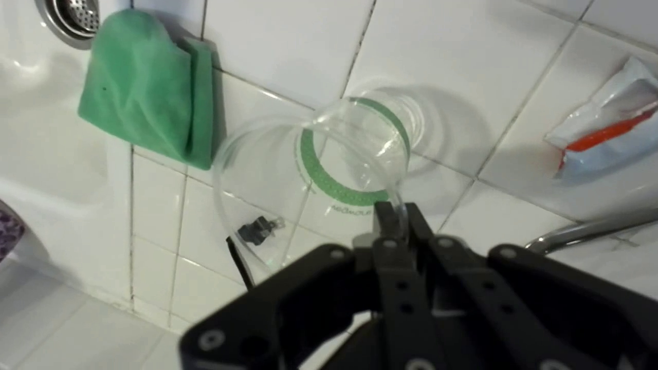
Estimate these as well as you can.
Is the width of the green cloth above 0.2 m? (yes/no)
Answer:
no
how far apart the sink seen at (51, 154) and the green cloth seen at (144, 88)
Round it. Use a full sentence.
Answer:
The distance of the sink from the green cloth is about 0.18 m.
